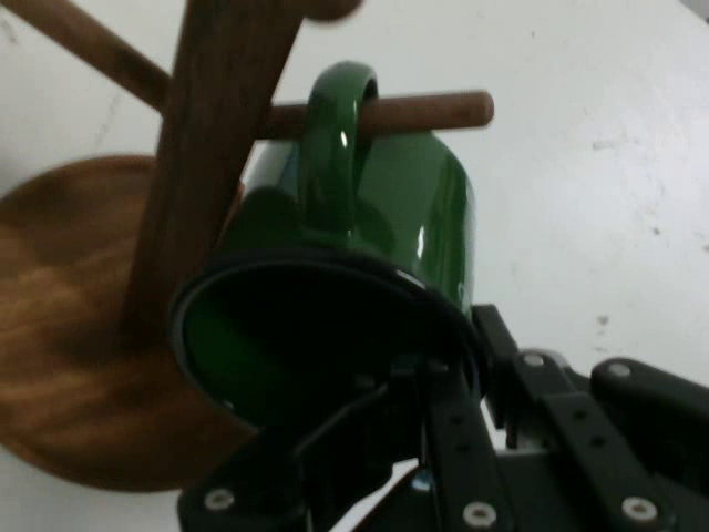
Measure the spot at pixel (603, 172) to the spot at pixel (671, 197), straight line. (in centimetres)
Answer: 6.6
Which is closer: the spot at pixel (34, 464), the spot at pixel (646, 151)?
Answer: spot at pixel (34, 464)
Between the spot at pixel (14, 72) and the spot at pixel (362, 41), which is further from where the shot was taken?
Answer: spot at pixel (362, 41)
